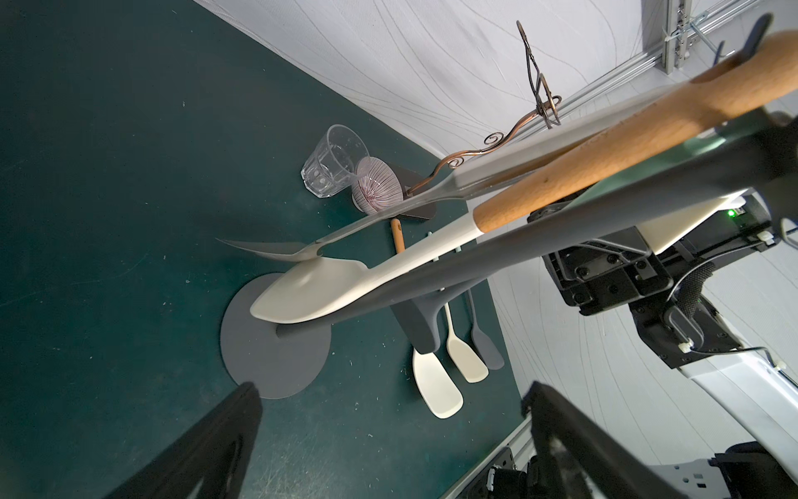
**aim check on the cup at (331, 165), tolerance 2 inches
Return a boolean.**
false

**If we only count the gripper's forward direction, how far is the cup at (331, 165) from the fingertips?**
about 0.345 meters

